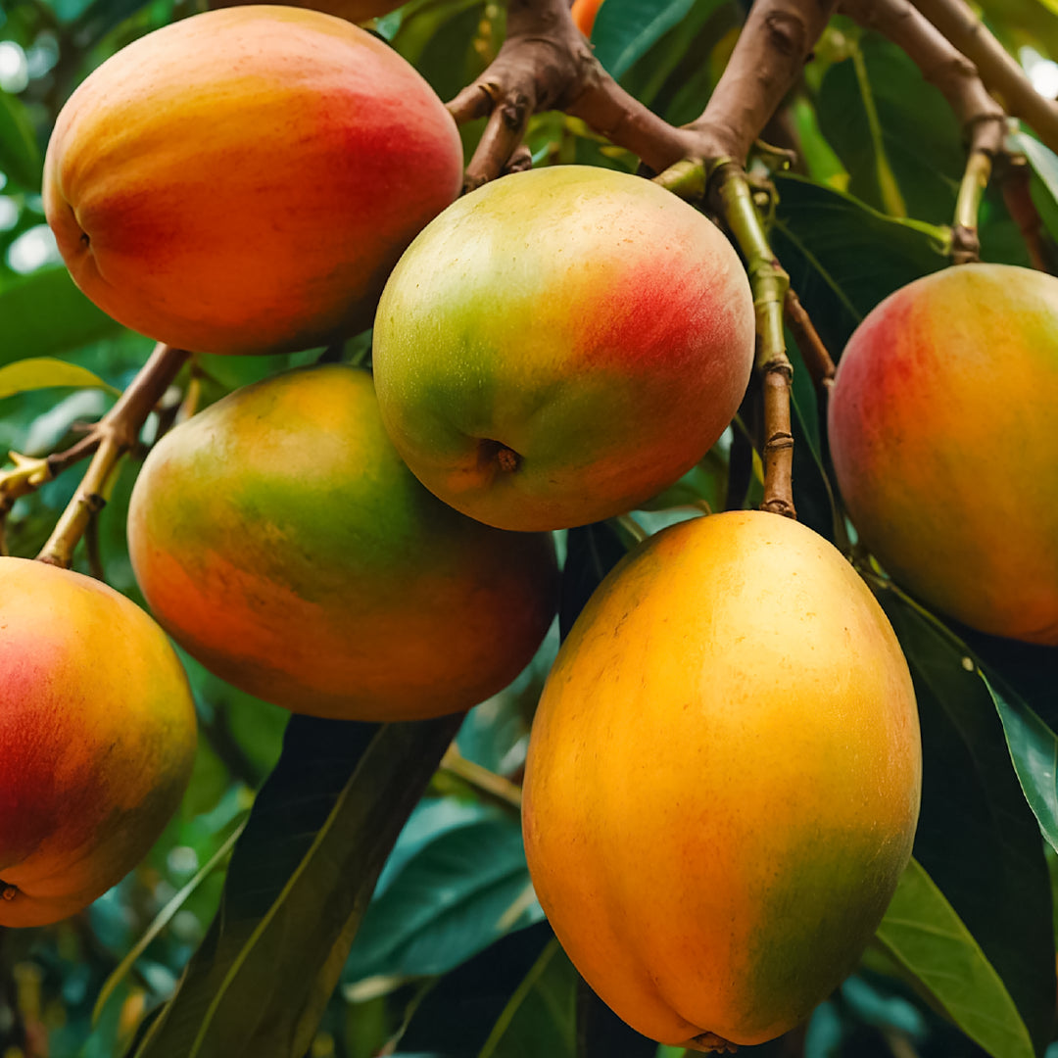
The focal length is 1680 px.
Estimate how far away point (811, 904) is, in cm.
33.1
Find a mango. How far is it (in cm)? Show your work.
Location: (722, 782)
Edge pixels: (692, 1044), (755, 511)
Size in pixels = √((755 - 692)² + (1044 - 511)²) = 537 px
Real size ≈ 10.8 cm
Depth = focal length × real size / size in pixels = 1680 × 10.8 / 537 = 33.8 cm
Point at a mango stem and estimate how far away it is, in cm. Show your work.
Location: (111, 451)
Edge pixels: (50, 563), (168, 347)
Size in pixels = √((168 - 50)² + (563 - 347)²) = 246 px
Real size ≈ 6.7 cm
Depth = focal length × real size / size in pixels = 1680 × 6.7 / 246 = 45.8 cm
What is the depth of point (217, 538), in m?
0.405
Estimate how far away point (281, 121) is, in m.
0.388
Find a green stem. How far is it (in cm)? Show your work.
Location: (767, 333)
Edge pixels: (739, 166), (790, 514)
Size in pixels = √((790 - 739)² + (514 - 166)²) = 352 px
Real size ≈ 8.5 cm
Depth = focal length × real size / size in pixels = 1680 × 8.5 / 352 = 40.6 cm
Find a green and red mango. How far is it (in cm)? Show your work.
Location: (329, 558)
Edge pixels: (148, 460), (523, 663)
Size in pixels = √((523 - 148)² + (663 - 460)²) = 426 px
Real size ≈ 10.3 cm
Depth = focal length × real size / size in pixels = 1680 × 10.3 / 426 = 40.6 cm
